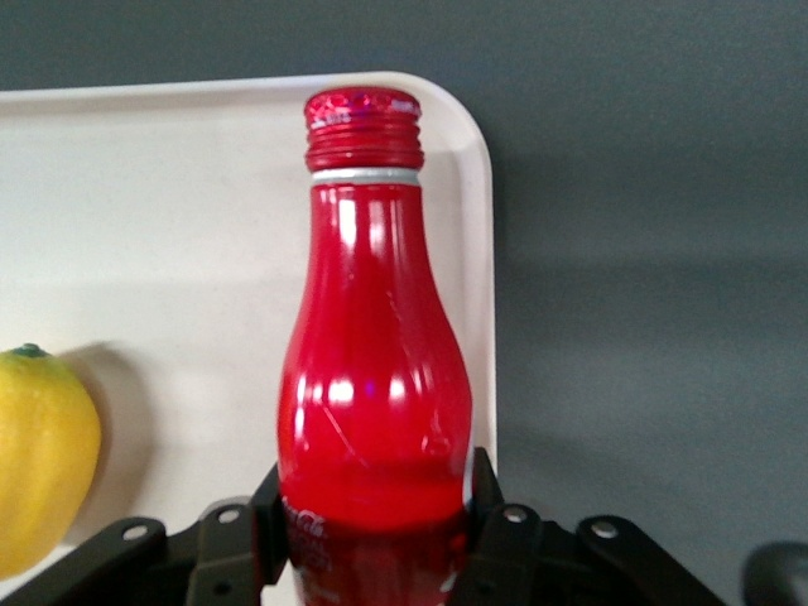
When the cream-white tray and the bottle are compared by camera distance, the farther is the cream-white tray.
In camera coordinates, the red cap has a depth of ten centimetres.
